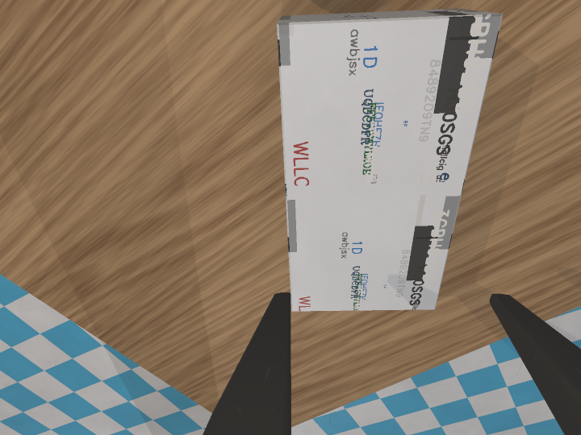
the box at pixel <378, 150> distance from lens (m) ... 0.168
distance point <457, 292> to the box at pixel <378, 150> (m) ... 0.164
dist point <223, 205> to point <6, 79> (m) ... 0.136
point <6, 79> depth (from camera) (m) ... 0.203
